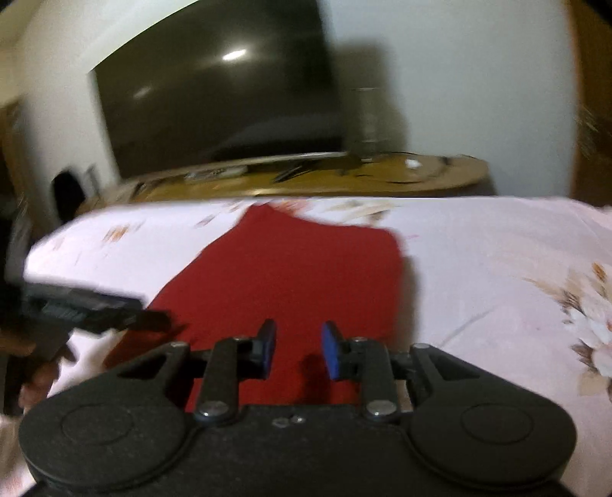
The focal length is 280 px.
distance the surface at (476, 414) and the surface at (179, 105)
125 centimetres.
Camera distance of the surface at (179, 105)?
96 centimetres.
How far away does the surface at (186, 179) sit from the point where this was shot?
118 centimetres.
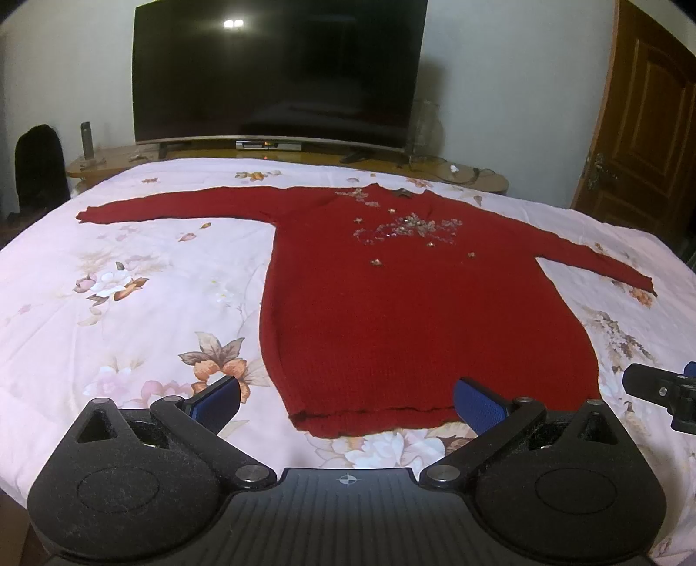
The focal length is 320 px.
distance the surface at (103, 280) and the surface at (289, 124)
104 centimetres.
Camera distance of the surface at (289, 124)?
112 centimetres.
How far away does the surface at (103, 280) sit from the point where this was shot?
33 centimetres.
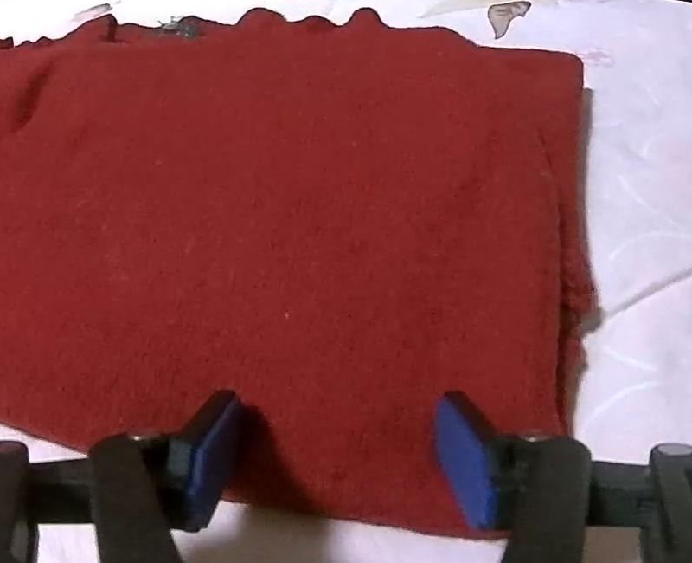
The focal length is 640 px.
distance the surface at (401, 430) and the surface at (317, 502)
3 centimetres.
Camera distance of the surface at (259, 176)?
23 centimetres.
How far away does the surface at (344, 518) sit from the point where this was shot?
14 centimetres.
